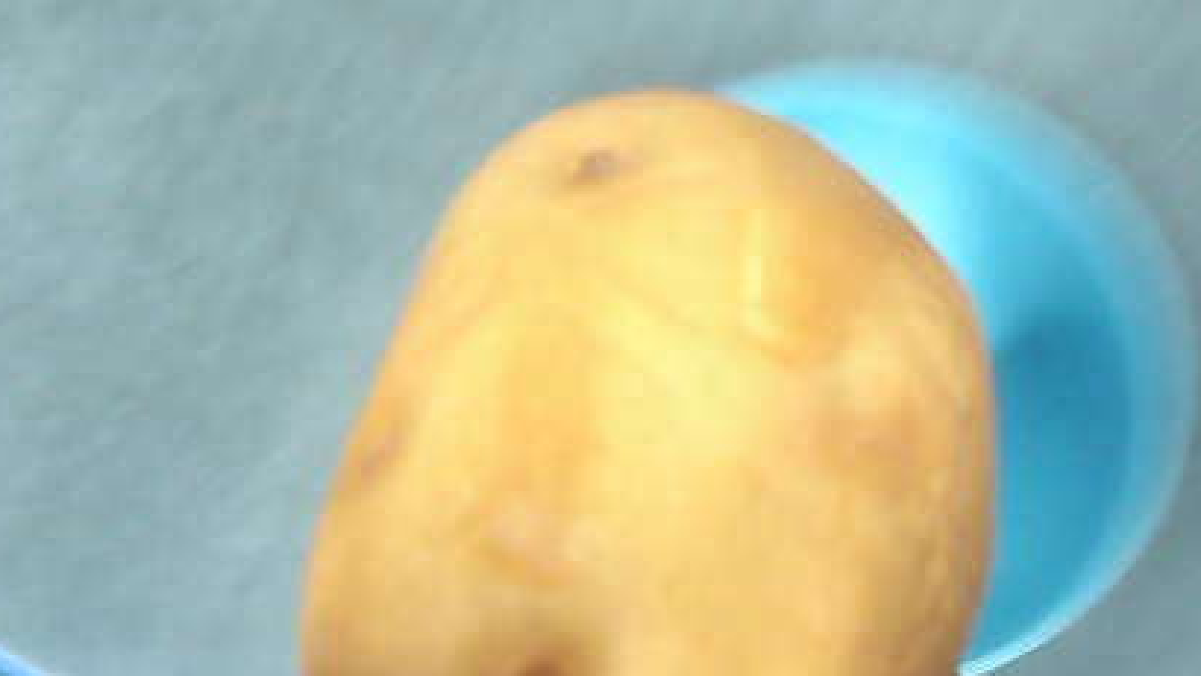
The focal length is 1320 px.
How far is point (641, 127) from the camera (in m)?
0.113
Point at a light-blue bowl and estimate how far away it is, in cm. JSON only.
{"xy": [1061, 395], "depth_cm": 26.4}
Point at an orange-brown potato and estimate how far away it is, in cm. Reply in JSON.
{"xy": [647, 568], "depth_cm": 9.3}
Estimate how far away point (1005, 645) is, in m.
0.243
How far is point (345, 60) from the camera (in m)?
0.326
